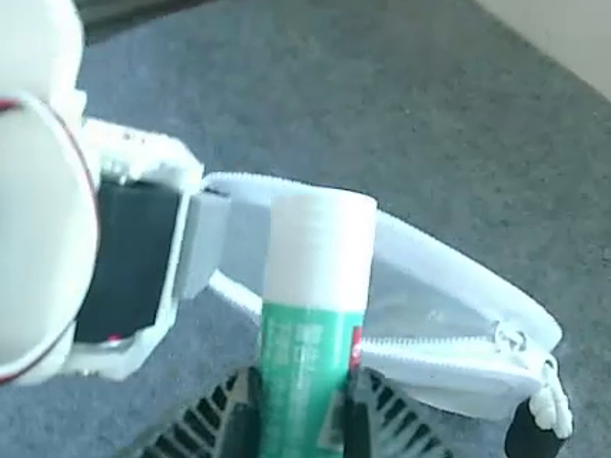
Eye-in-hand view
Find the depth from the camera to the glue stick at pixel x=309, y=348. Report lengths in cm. Roughly 12.2 centimeters.
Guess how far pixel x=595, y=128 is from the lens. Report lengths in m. It's 0.511 meters away.
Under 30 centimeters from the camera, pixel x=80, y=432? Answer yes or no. No.
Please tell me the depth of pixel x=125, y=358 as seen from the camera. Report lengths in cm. Estimated at 13.6 centimeters.
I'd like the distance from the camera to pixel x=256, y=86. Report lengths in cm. Somewhere near 54.8 centimeters.
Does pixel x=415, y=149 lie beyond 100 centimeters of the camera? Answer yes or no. No.
